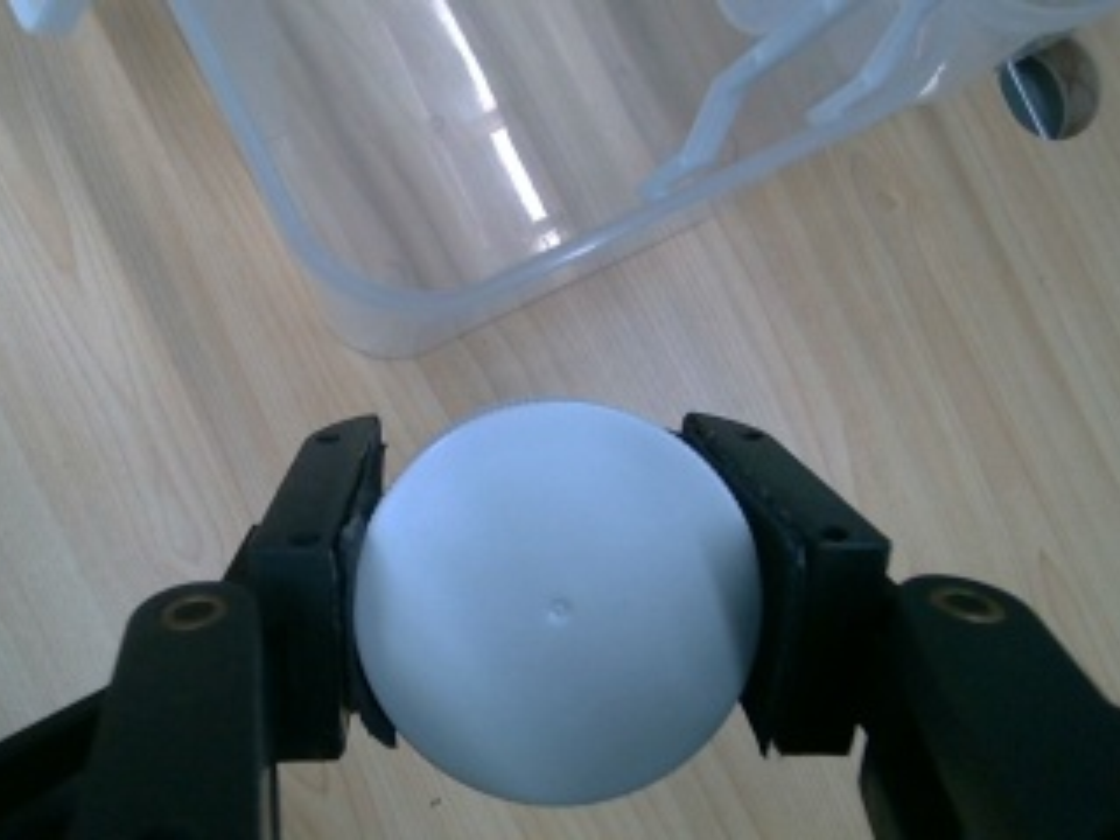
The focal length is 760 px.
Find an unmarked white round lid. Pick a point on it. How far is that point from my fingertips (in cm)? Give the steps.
Where the fingertips would meet: at (527, 464), depth ≈ 11.2 cm
Unmarked white round lid: at (558, 593), depth ≈ 7.7 cm
Forward = object depth - fingertip depth = 7.7 - 11.2 = -3.5 cm
Right of the fingertips ≈ 0.0 cm
Down from the fingertips ≈ 1.1 cm
Distance = sqrt(forward^2 + right^2 + down^2) = sqrt((-3.5)^2 + 0.0^2 + 1.1^2) = 3.7 cm
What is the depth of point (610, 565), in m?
0.078
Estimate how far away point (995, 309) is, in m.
0.313
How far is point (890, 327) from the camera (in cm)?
30.5
